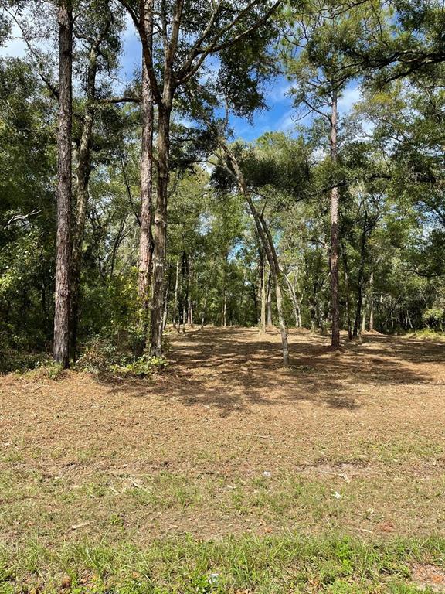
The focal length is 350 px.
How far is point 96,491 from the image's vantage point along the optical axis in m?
3.05

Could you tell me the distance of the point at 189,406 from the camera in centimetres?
541

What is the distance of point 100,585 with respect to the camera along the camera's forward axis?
2.00m

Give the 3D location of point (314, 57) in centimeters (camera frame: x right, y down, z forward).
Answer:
(224, -586, 863)

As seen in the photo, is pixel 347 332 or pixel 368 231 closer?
pixel 368 231

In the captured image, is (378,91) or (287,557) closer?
(287,557)

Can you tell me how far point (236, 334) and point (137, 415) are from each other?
48.6ft

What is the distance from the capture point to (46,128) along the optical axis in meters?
10.4

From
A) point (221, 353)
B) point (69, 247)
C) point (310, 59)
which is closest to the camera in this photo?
point (69, 247)

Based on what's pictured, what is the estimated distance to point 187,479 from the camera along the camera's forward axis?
3.30 m

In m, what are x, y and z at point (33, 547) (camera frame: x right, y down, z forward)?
(-1.23, 1.63, 2.30)

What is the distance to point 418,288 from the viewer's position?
29.3m

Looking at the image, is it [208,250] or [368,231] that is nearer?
[368,231]

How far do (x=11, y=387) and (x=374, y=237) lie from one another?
824 inches

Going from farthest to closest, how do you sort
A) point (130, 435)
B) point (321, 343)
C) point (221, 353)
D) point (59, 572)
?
1. point (321, 343)
2. point (221, 353)
3. point (130, 435)
4. point (59, 572)

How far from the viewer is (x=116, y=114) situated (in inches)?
436

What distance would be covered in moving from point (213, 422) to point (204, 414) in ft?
1.17

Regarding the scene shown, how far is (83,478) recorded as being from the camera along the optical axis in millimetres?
3289

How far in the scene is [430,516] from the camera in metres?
2.73

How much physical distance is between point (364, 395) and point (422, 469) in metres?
2.81

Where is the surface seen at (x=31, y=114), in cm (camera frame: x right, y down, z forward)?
(-560, -533, 1032)

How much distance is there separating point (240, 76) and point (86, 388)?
8.89 m

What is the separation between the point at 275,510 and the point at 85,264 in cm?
1175
